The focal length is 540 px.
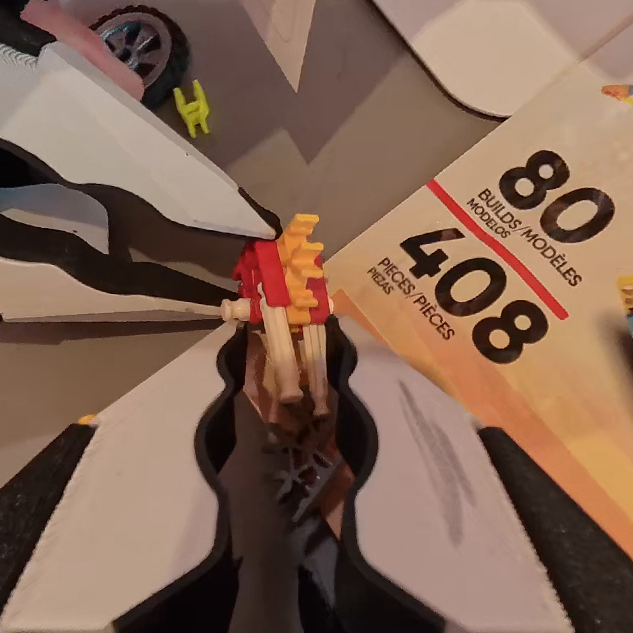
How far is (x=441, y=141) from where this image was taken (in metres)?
0.18

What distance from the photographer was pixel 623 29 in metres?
0.18

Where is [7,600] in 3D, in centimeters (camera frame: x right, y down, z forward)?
(-3.7, 3.4, 6.0)

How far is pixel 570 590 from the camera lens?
6.6 cm

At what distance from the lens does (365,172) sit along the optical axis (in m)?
0.18

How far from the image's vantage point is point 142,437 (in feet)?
0.29

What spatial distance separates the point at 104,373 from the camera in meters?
0.18

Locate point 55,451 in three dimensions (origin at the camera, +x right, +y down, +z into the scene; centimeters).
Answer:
(-4.2, 2.2, 8.4)

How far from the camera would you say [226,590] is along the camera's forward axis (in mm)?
67

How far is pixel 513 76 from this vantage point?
0.18 m

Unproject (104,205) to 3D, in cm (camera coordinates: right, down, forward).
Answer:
(-7.8, -3.9, 20.0)

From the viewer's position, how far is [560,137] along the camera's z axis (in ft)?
0.55
